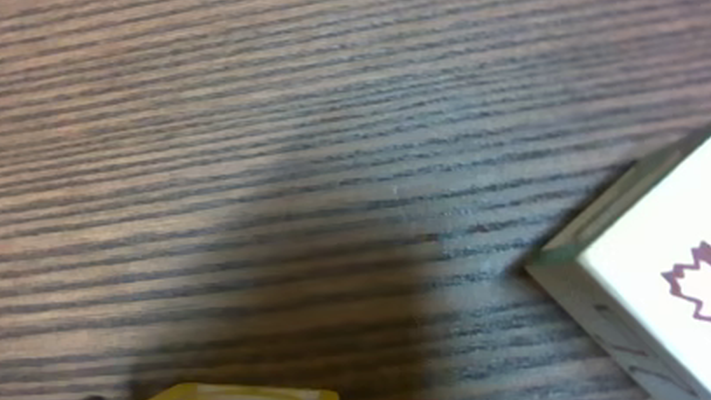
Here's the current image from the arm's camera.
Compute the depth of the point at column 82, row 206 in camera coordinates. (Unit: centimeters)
11.1 cm
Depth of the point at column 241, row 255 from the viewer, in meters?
0.109 m
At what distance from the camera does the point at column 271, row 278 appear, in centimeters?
10.8 cm
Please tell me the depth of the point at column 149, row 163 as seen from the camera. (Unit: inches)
4.4 in
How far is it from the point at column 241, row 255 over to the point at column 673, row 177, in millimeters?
71 mm
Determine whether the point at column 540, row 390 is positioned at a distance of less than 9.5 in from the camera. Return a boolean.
true
